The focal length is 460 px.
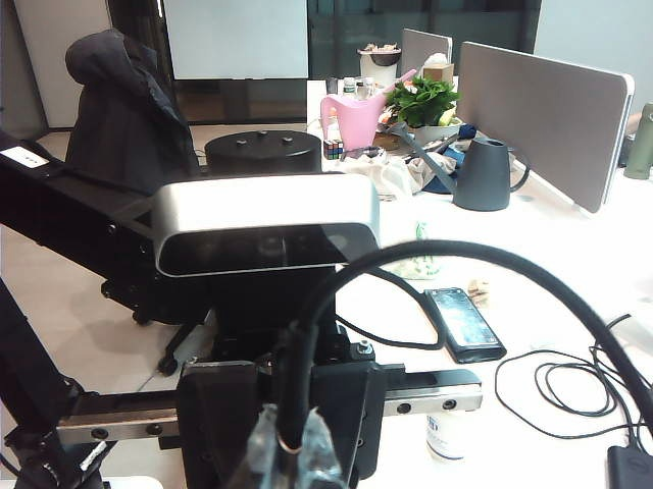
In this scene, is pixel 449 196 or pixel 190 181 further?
pixel 449 196

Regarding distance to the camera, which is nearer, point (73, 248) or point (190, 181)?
point (190, 181)

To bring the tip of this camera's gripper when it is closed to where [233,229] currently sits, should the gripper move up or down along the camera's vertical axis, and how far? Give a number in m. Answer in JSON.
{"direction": "up", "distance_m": 0.041}

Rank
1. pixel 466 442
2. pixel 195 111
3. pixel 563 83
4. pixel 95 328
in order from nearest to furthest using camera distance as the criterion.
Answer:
pixel 466 442, pixel 563 83, pixel 95 328, pixel 195 111

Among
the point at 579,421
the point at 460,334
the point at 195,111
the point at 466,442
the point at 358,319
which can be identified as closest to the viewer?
the point at 466,442

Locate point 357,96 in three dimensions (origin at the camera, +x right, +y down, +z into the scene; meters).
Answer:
(0.099, -0.581, 1.836)

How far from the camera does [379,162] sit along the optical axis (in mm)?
1396

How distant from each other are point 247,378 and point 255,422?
0.052ft

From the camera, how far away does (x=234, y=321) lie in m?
0.20

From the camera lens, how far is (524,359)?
713mm

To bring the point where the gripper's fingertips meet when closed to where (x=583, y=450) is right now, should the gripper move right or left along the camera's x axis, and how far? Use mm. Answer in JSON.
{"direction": "right", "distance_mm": 312}

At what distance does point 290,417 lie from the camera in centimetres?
9.0

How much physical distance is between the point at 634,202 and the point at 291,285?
137.7 centimetres

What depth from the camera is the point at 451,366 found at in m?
0.70

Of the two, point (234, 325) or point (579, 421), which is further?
point (579, 421)

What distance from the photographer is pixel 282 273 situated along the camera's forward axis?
0.631ft

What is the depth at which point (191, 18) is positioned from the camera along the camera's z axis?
3538mm

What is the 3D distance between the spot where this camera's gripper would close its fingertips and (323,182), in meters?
0.08

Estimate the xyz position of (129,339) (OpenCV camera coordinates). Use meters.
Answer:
(-0.846, 0.403, 1.938)

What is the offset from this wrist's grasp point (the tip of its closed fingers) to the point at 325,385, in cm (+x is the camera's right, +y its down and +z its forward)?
(0.6, 1.6, 7.8)

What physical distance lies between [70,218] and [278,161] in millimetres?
160

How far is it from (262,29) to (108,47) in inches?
99.46

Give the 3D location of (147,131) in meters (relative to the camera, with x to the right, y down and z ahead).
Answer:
(-0.552, -0.332, 1.389)

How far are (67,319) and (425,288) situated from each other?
1.81 metres

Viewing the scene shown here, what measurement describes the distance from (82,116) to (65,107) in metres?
3.60

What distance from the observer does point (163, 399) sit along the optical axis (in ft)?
0.63

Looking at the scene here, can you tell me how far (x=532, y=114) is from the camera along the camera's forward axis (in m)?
1.43
